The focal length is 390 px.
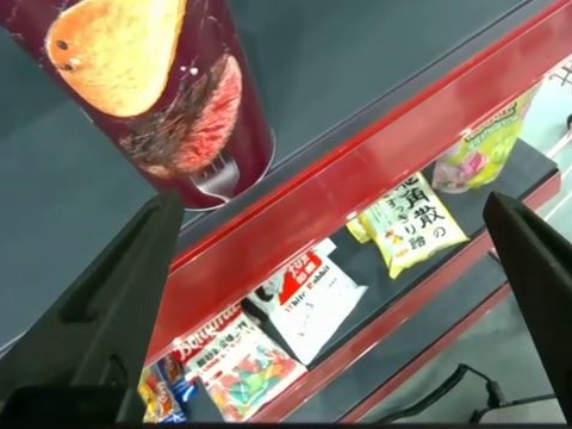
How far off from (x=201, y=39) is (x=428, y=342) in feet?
3.07

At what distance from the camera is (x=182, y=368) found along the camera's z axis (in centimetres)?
55.4

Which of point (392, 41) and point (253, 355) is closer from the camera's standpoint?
point (392, 41)

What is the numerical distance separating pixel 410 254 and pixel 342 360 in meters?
0.18

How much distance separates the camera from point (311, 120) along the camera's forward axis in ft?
0.64

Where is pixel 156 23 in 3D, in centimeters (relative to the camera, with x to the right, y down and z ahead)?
(-3.5, -5.2, 11.0)

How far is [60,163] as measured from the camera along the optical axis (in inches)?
8.93

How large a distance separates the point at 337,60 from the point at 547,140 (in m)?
1.19

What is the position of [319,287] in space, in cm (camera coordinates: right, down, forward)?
(4.9, 10.4, 55.1)

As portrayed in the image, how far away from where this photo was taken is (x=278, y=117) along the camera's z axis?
202mm

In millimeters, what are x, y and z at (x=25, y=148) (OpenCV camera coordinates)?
(-154, -39, 241)

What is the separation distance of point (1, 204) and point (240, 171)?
0.15 meters

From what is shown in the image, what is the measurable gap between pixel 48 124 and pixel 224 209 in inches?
5.73

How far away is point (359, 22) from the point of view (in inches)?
9.03

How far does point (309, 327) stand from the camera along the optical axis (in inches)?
21.23

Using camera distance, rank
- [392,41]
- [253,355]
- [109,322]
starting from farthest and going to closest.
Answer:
[253,355] → [392,41] → [109,322]

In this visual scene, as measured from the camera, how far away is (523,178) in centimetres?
60.7

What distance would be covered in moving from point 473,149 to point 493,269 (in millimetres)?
510

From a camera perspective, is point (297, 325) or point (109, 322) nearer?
point (109, 322)

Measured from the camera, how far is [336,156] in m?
0.19

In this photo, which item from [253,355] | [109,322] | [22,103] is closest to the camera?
[109,322]

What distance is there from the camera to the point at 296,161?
0.19 metres

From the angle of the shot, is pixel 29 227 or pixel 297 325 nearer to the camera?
pixel 29 227
